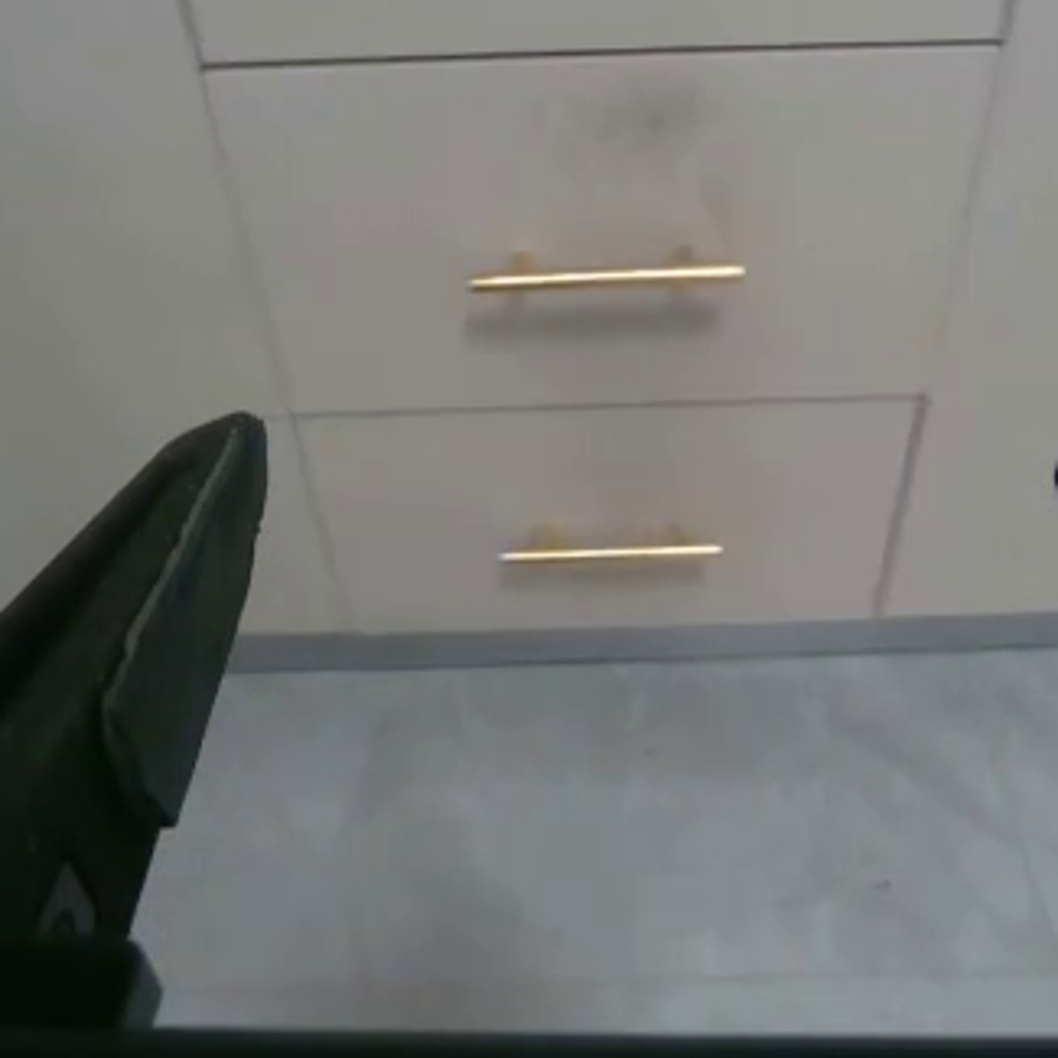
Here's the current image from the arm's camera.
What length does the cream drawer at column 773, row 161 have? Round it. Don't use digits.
forty-one centimetres
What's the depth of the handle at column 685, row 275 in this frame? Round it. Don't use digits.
sixty-four centimetres
